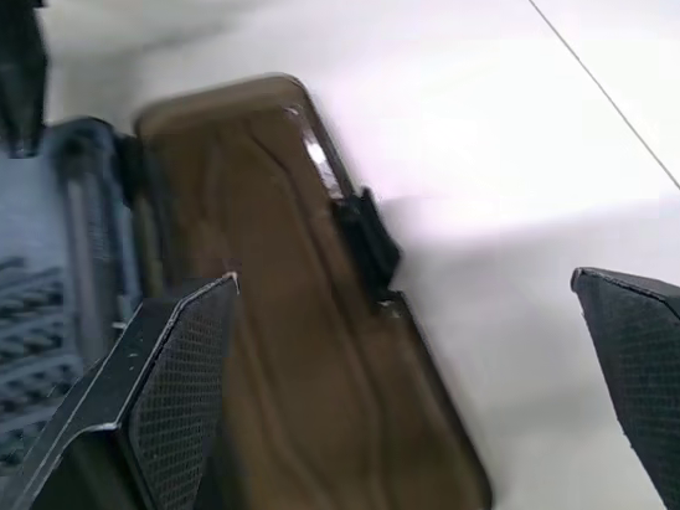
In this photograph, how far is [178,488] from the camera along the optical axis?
0.070m

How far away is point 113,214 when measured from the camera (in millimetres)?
195

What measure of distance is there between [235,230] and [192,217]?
1.9 cm

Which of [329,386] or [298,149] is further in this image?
[298,149]

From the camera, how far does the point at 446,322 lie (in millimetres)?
193

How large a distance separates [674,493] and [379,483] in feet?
0.323

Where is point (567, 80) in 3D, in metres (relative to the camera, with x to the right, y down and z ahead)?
(0.129, -0.099, 0.276)

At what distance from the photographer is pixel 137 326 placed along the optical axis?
0.071 metres

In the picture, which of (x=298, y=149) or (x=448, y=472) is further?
(x=298, y=149)

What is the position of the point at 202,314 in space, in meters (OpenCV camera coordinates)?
(-0.023, 0.010, 0.083)

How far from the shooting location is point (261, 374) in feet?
0.561

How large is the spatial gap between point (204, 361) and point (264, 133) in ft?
0.535

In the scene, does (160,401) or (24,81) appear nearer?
(160,401)

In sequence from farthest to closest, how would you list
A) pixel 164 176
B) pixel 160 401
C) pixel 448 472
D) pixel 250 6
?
1. pixel 250 6
2. pixel 164 176
3. pixel 448 472
4. pixel 160 401

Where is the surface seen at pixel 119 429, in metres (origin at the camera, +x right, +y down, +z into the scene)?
(-0.026, 0.020, 0.056)

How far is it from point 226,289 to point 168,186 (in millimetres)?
128

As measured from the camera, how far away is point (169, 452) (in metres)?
0.067

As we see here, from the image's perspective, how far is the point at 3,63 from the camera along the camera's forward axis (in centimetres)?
16.5

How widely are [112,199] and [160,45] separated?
0.117 m

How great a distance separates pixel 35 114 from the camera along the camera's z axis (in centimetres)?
17.6

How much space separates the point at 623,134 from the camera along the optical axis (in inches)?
10.14

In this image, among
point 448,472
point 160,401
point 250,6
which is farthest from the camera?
point 250,6

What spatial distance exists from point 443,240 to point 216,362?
0.472 ft
